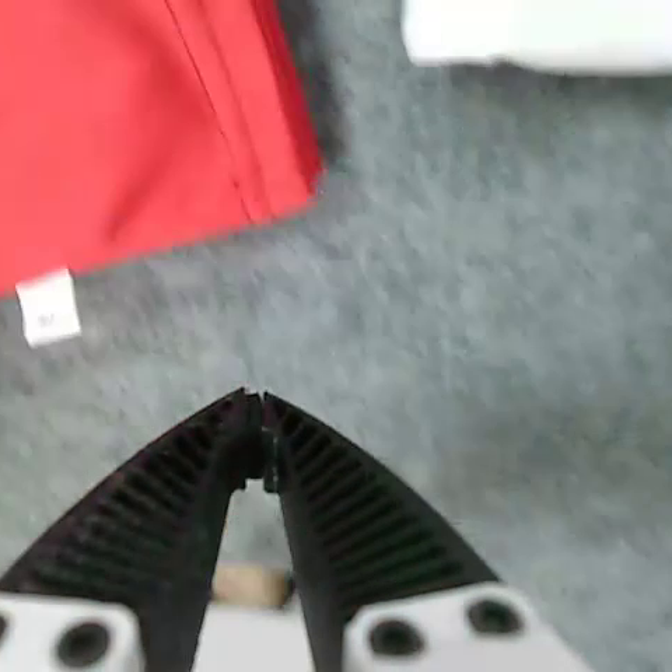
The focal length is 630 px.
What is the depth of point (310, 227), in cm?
17.6
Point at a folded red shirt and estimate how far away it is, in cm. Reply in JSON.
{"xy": [42, 126], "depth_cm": 16.8}
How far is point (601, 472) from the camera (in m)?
0.20
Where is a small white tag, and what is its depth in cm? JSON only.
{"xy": [48, 305], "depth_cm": 19.2}
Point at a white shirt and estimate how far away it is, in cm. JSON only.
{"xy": [573, 32], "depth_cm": 12.5}
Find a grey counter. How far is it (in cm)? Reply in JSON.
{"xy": [531, 322], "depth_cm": 18.3}
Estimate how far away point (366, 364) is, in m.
0.19
